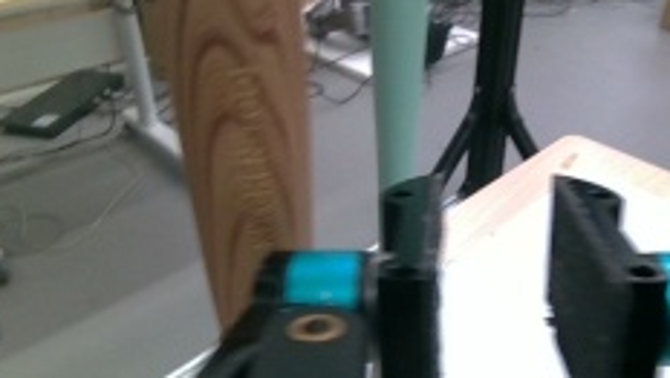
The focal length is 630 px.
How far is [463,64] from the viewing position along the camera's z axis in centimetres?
257.3

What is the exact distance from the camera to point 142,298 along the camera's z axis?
1511 millimetres

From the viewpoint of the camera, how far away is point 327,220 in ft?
5.638

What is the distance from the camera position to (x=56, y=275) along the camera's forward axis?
1590mm

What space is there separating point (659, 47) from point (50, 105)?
98.86 inches

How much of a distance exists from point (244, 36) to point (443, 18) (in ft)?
8.532

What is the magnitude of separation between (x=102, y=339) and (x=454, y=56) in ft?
5.984

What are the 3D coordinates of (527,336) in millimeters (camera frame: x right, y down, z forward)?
(168, 129, 526)

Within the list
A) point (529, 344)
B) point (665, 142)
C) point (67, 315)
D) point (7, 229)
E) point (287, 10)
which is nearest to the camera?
point (287, 10)

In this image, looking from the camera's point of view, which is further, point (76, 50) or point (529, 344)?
point (76, 50)

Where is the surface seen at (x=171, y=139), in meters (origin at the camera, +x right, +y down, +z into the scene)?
(-0.478, -0.147, 1.983)

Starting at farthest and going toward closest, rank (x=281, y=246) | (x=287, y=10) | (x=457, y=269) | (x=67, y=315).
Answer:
1. (x=67, y=315)
2. (x=457, y=269)
3. (x=281, y=246)
4. (x=287, y=10)

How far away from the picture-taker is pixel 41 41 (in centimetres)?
180.1

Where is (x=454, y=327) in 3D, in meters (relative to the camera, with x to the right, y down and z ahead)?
(0.106, 0.122, 0.540)

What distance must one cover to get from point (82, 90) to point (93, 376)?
1297 mm

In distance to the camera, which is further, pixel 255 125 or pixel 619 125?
pixel 619 125

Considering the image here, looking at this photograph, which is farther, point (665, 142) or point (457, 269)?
point (665, 142)

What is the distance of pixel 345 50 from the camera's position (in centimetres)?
259.9

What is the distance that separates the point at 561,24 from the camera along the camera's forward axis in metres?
2.986

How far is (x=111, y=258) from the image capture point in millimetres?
1633

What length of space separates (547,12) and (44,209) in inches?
97.37

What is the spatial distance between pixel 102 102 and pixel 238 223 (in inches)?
92.30

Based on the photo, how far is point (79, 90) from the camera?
7.680 ft
